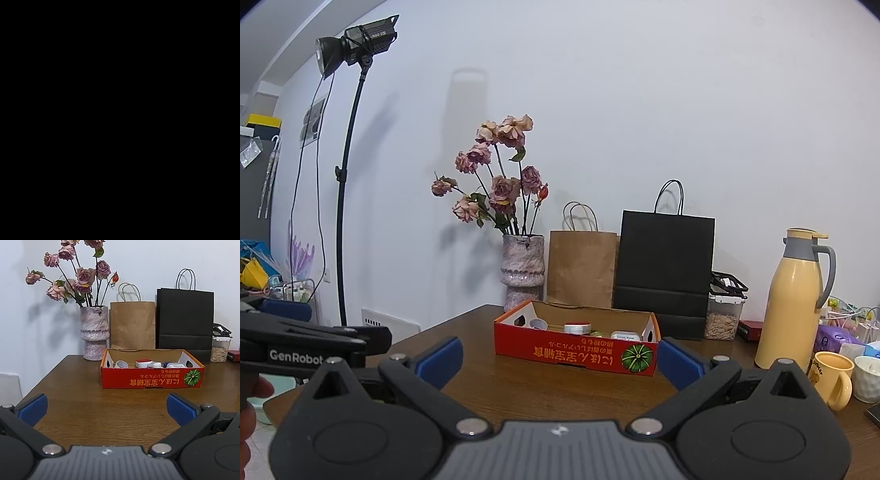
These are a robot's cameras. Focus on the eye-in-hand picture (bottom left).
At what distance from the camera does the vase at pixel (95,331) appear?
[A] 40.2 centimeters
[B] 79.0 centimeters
[B] 79.0 centimeters

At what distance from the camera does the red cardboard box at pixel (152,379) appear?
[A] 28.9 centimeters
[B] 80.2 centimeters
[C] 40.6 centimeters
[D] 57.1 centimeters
[D] 57.1 centimeters

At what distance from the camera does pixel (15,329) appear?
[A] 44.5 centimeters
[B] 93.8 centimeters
[B] 93.8 centimeters

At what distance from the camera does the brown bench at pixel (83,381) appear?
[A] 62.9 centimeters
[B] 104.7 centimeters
[A] 62.9 centimeters

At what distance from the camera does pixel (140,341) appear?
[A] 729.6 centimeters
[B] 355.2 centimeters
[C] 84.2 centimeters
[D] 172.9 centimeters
[C] 84.2 centimeters

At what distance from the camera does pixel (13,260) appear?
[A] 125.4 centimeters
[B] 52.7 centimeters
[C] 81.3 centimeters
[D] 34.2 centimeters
[C] 81.3 centimeters

